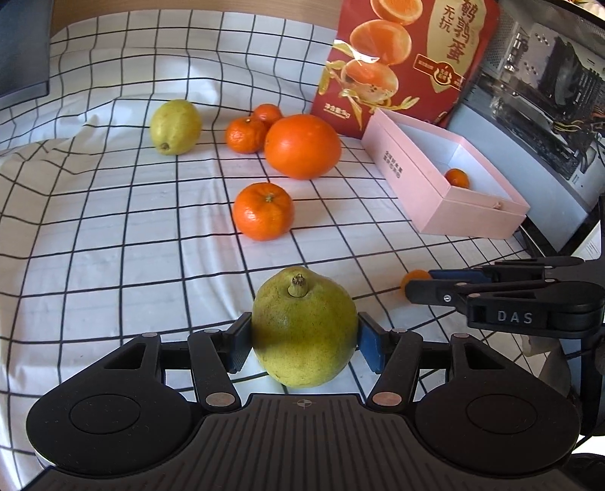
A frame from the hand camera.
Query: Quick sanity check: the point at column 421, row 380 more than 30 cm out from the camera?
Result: nope
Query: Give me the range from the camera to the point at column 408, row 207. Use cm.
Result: Around 31 cm.
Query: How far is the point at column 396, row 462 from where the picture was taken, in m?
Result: 0.04 m or so.
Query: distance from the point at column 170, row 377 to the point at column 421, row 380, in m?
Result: approx 0.17 m
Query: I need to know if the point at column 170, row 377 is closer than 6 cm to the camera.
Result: nope
